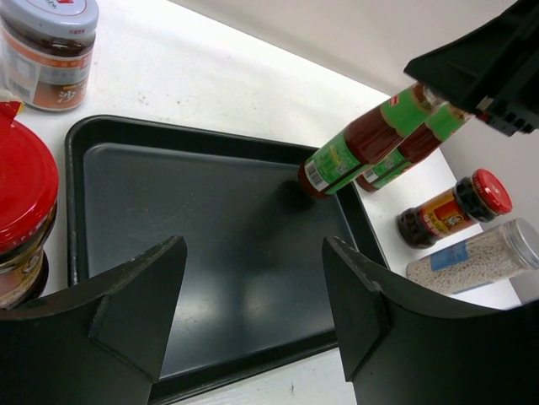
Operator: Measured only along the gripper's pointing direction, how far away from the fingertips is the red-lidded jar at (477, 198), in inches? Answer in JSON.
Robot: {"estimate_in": 7.3}
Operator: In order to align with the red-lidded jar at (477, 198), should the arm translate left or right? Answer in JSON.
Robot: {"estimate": "right"}
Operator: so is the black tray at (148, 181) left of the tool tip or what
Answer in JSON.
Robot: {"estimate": true}
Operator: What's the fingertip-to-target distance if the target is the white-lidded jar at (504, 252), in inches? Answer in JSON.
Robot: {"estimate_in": 13.6}
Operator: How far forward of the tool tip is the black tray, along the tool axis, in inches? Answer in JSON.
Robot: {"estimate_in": 5.3}
